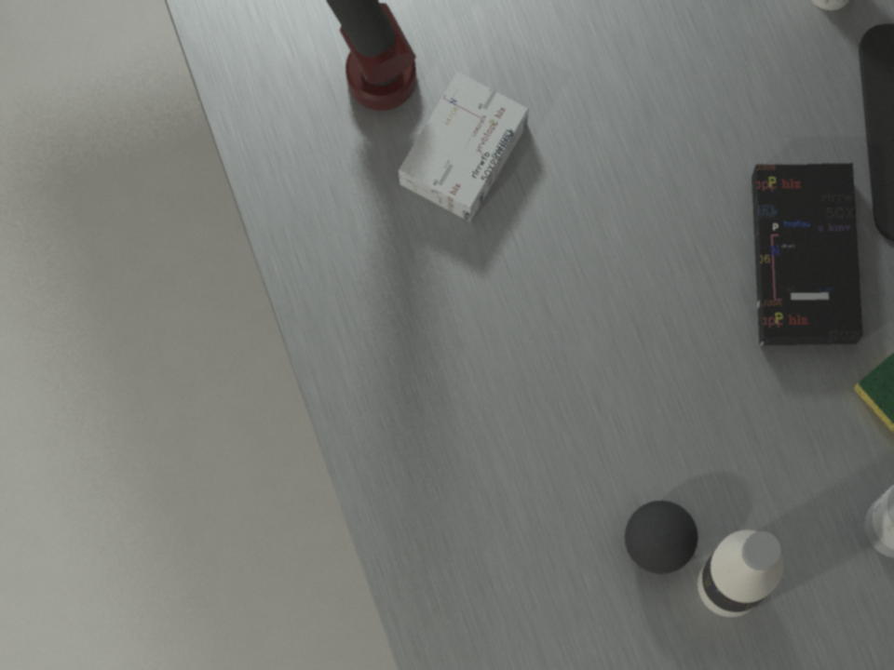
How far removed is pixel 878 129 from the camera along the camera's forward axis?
210.6cm

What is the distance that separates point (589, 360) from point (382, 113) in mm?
315

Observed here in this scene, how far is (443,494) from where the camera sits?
80.24 inches

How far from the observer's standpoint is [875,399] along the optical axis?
2026 mm

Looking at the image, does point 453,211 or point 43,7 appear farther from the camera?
point 43,7

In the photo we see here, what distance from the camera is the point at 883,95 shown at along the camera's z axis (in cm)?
211.4

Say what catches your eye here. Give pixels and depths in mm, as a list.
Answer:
- ball (661, 537): 1960 mm

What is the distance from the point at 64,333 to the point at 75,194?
0.616ft

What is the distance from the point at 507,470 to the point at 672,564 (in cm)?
18.3

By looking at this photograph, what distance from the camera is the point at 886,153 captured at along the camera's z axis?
210.0 centimetres

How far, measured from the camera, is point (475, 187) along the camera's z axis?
6.760ft

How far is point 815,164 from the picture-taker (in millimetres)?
2071

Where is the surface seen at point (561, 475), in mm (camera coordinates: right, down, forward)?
(106, 131, 2041)

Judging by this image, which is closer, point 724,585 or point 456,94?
point 724,585

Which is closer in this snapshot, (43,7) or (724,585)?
(724,585)

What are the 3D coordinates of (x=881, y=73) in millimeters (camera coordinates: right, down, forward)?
(420, -254, 2120)

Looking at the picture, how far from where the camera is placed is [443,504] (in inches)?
80.15

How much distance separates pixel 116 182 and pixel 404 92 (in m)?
0.877
